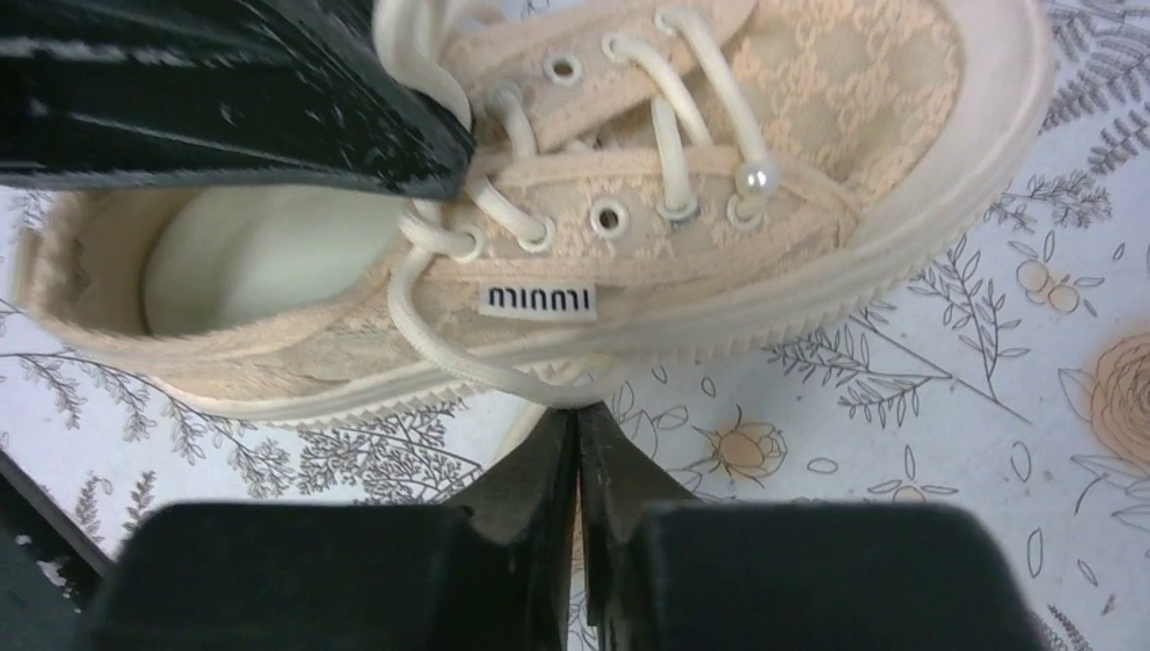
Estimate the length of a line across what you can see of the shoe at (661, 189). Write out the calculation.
True size ≈ 21.3 cm
Edges: (22, 236), (1020, 163)
Apparent size = √((1020 − 22)² + (236 − 163)²) = 1001 px
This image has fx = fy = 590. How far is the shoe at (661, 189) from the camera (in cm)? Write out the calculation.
Distance = focal length × true size / apparent size = 590 × 21.3 / 1001 = 12.6 cm
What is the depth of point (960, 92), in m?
0.131
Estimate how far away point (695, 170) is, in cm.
12.9
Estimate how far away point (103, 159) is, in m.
0.095
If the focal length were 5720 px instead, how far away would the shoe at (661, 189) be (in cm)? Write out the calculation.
Distance = focal length × true size / apparent size = 5720 × 21.3 / 1001 = 121.7 cm
